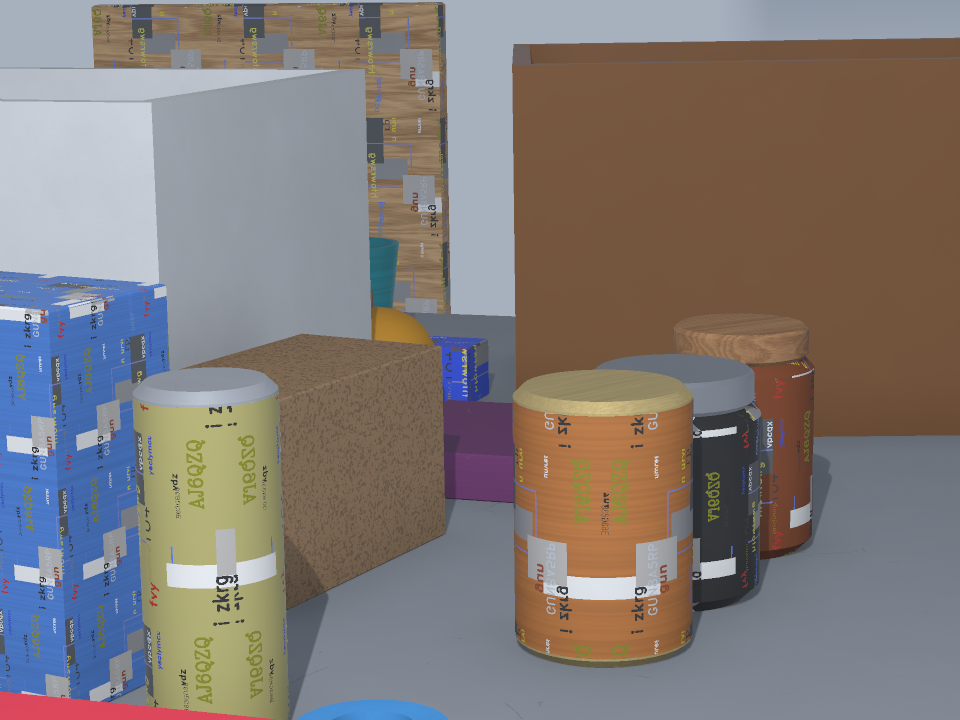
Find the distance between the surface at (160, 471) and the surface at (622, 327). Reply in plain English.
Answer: ~53.3 centimeters
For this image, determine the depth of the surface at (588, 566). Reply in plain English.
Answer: Roughly 86.2 centimeters from the viewpoint.
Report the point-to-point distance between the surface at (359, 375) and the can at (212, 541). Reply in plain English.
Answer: Roughly 23.1 centimeters.
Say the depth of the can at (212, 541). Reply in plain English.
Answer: Maybe 77.1 centimeters.
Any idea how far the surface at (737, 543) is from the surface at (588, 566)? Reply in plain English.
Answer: Roughly 10.6 centimeters.
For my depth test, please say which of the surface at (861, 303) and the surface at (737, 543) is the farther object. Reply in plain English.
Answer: The surface at (861, 303) is further away.
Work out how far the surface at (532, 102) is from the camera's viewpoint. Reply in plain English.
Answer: Around 123.8 centimeters.
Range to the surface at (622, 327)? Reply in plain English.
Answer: It's about 126.2 centimeters away.
